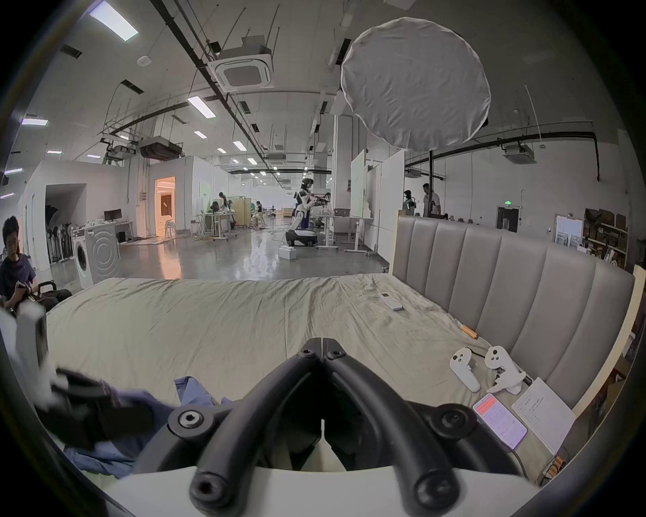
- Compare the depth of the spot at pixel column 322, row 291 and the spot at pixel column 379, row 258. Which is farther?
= spot at pixel column 379, row 258
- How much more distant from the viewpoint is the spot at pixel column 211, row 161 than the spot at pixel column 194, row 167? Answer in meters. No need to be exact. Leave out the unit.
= 1.0
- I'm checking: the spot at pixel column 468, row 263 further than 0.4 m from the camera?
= yep
